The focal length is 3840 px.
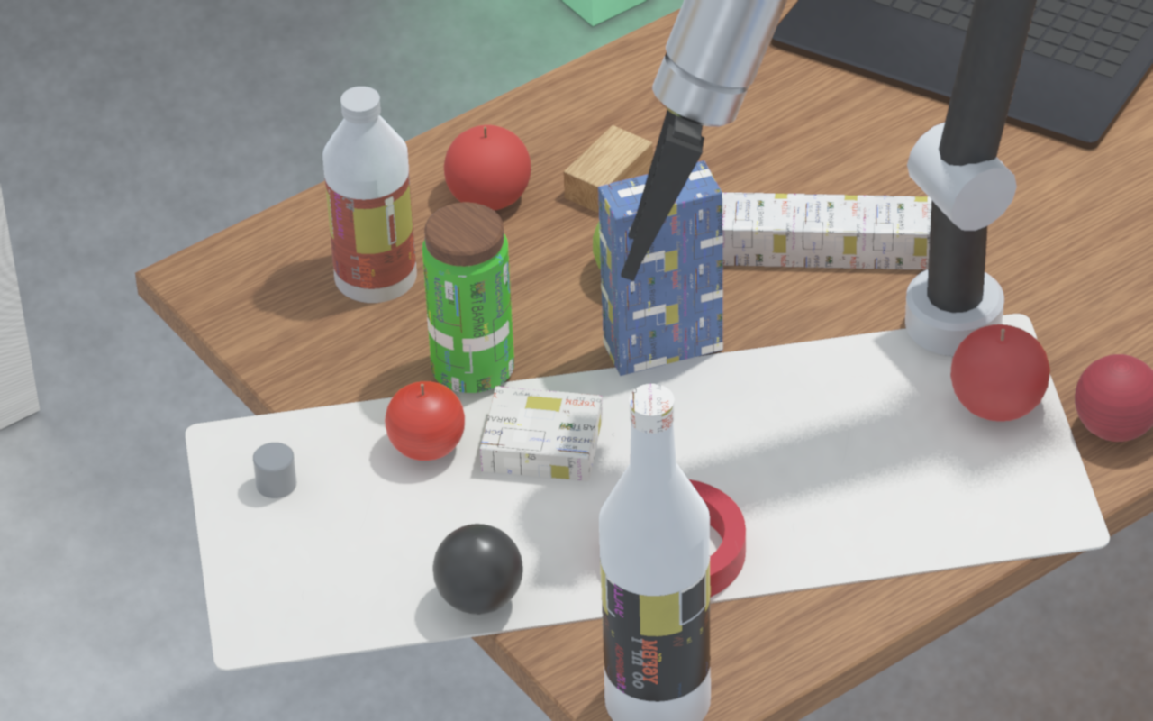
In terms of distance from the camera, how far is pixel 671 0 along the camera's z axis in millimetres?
4433

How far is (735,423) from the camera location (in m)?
2.962

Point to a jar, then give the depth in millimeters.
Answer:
[468,297], 2916 millimeters

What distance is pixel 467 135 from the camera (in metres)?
3.124

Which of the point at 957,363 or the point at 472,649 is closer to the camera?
the point at 957,363

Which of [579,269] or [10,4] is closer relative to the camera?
[579,269]

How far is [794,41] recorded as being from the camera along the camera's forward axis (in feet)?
10.763

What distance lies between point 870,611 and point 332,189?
1.806ft

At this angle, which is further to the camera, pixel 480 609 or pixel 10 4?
pixel 10 4

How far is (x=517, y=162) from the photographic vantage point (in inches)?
122.66

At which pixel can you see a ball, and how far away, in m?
[477,569], 2.779 m

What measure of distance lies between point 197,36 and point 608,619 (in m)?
1.875

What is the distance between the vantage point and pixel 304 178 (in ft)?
13.859

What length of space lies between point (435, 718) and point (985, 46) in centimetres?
109.3

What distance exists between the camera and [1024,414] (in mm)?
2932

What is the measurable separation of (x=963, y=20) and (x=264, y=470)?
0.788m

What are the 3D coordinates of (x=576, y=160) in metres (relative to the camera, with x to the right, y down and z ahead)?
(0.000, -0.164, 3.149)

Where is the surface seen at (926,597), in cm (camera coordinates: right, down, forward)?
(25.8, 17.5, 282.7)

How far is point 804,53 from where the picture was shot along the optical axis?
10.758 ft
